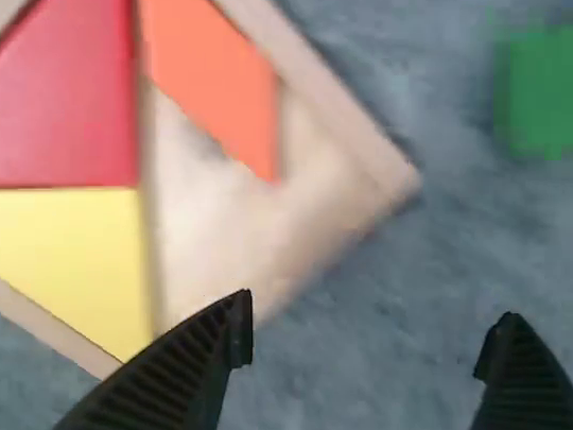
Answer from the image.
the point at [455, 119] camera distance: 15.7 centimeters
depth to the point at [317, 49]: 14.4 centimeters
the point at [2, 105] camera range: 13.0 centimeters
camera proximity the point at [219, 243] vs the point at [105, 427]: the point at [105, 427]
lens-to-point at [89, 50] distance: 12.8 centimeters
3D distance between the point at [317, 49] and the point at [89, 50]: 6.4 centimeters
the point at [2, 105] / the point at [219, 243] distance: 7.3 centimeters
